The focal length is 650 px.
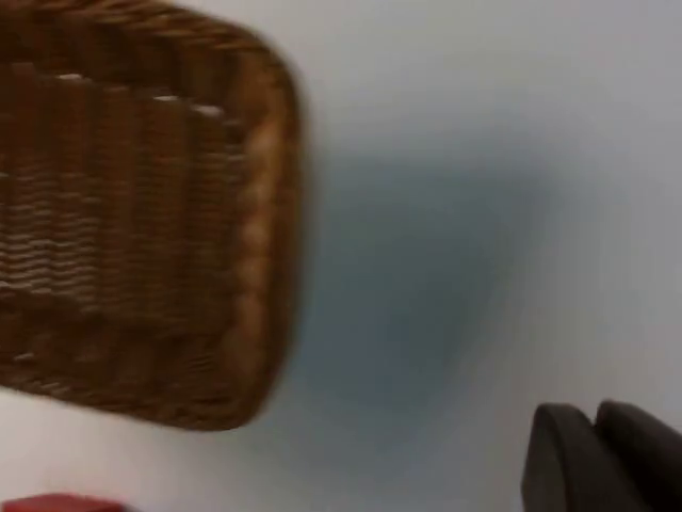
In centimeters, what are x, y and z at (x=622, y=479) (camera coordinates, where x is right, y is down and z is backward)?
(4.0, 2.9, -9.2)

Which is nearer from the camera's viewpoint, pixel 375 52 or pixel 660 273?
pixel 660 273

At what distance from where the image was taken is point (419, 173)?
367 millimetres

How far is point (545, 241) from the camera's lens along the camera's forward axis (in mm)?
340

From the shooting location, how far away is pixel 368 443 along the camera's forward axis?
34.4cm

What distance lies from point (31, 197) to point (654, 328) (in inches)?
14.48

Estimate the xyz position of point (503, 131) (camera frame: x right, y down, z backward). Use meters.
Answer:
(0.090, -0.079, -0.361)

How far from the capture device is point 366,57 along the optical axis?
39.5 cm

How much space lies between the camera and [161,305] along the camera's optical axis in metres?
0.387

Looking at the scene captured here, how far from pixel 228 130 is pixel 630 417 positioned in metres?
0.321

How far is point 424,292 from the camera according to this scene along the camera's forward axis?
1.156 ft

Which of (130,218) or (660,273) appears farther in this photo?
(130,218)

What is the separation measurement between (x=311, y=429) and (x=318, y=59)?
0.223 m

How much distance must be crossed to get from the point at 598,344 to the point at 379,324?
0.111 metres

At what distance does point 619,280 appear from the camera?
0.325 m

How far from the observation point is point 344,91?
0.393 metres

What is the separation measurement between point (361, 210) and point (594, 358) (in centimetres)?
14.6

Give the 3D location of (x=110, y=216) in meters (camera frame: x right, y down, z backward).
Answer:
(-0.141, -0.036, -0.403)

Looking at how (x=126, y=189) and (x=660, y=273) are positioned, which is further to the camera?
(x=126, y=189)

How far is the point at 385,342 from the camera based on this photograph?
353 millimetres

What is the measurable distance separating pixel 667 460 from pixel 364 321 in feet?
0.864
